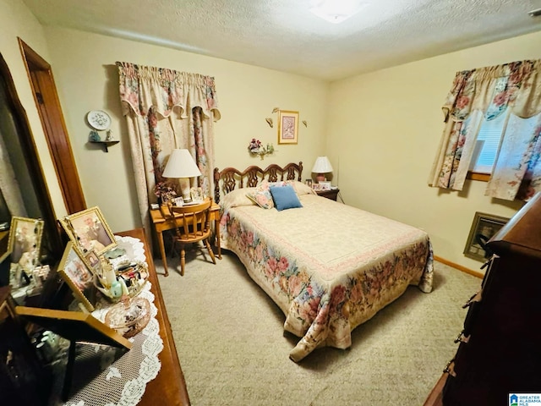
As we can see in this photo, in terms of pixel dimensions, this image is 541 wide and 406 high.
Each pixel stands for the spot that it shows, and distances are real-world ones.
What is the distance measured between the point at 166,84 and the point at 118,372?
2.54m

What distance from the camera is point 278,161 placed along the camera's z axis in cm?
345

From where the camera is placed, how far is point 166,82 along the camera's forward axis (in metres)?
2.32

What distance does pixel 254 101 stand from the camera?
2986 millimetres

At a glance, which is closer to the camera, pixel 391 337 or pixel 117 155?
pixel 391 337

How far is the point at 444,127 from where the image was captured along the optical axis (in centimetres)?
244

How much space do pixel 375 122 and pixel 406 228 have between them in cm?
175

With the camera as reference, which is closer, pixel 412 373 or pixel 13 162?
pixel 13 162

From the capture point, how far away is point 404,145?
9.25 feet

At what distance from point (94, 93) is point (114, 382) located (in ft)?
8.34

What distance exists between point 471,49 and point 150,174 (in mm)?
3626

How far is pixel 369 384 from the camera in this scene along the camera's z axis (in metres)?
1.35

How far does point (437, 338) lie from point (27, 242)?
2.58 metres

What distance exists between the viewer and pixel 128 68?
2.11 m

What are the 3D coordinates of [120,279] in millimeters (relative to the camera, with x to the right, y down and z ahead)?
(-713, 363, 1011)

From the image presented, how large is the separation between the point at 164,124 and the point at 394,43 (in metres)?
2.56

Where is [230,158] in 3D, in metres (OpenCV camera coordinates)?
(-0.57, -0.63, 3.00)

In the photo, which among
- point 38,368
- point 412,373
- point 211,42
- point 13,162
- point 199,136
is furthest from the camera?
point 199,136

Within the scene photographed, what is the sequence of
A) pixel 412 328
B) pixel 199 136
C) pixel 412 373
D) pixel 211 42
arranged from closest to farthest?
pixel 412 373 → pixel 412 328 → pixel 211 42 → pixel 199 136

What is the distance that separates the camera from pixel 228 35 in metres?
1.98

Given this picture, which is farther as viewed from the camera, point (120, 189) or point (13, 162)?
point (120, 189)

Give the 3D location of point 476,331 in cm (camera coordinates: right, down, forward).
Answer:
(70, 44, 72)

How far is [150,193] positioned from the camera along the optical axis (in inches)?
97.6
